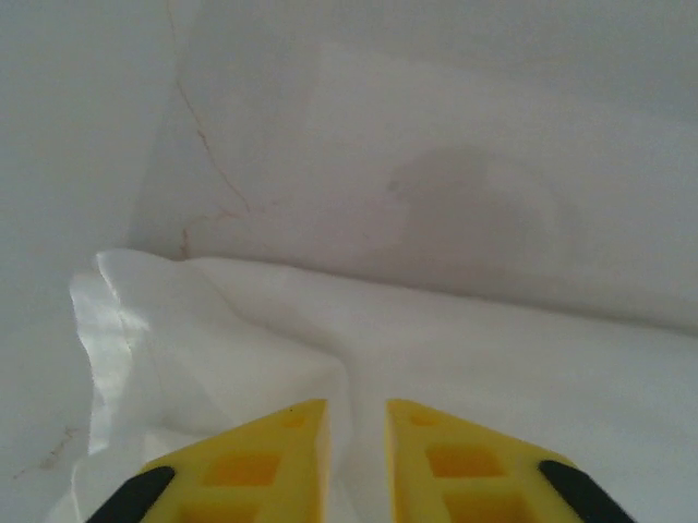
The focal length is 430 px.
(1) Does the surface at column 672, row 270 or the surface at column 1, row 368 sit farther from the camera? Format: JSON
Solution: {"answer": "surface at column 1, row 368"}
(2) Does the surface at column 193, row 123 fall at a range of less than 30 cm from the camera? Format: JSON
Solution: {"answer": true}
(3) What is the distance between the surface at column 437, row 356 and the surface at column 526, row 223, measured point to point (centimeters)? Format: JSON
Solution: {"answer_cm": 4.9}
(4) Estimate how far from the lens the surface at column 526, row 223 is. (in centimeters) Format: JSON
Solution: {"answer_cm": 12.5}
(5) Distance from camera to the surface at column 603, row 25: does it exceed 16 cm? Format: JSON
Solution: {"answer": false}
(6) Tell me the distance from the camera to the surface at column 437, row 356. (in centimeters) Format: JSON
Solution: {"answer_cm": 13.7}
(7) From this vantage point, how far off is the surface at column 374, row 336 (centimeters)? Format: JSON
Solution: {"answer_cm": 14.0}
